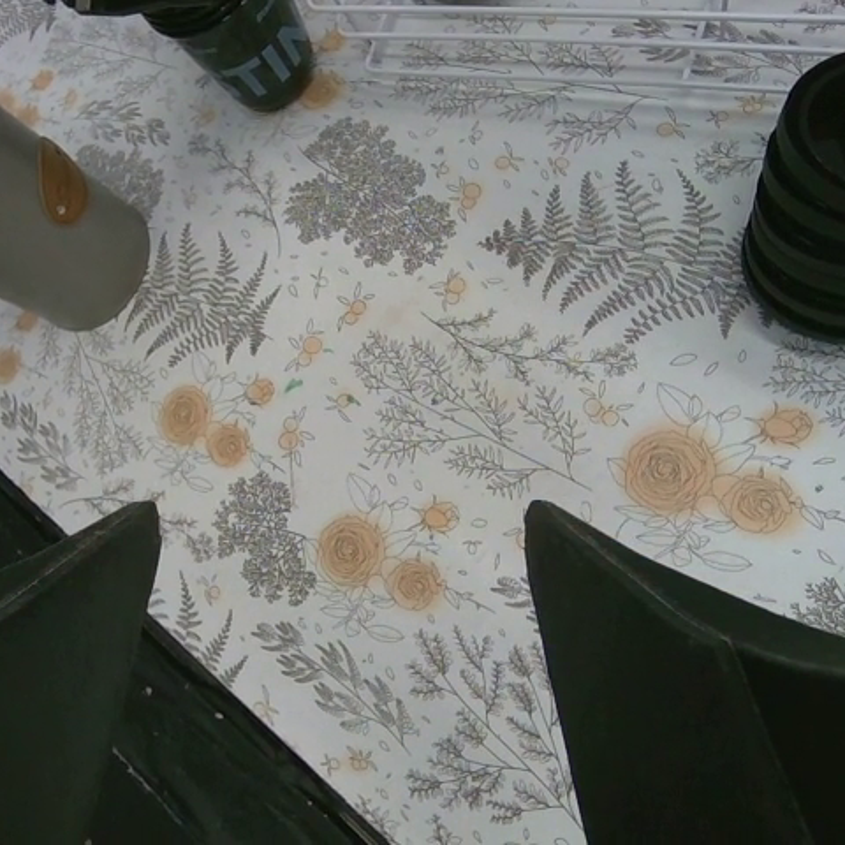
The distance from the camera to the grey utensil cup at [11, 220] comes out to 396 millimeters.
The left-right offset of the dish rack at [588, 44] with respect to the end effector is 142 millimeters to the right.
The left/right displacement of the black cup at [252, 44] relative to the tool tip is 56 millimeters to the left.
Measured sideways from the fingers, the position of the grey utensil cup at [11, 220] is 193 millimeters to the left.
